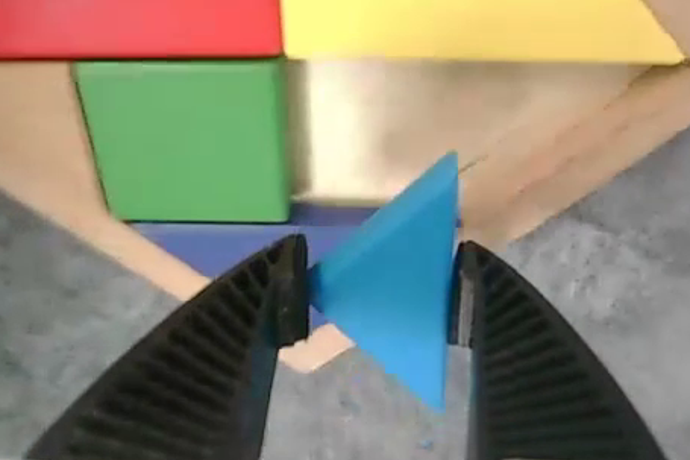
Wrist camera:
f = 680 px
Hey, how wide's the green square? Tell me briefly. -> It's about 0.036 metres across.
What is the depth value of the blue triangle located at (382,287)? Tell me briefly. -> 0.117 metres or so.
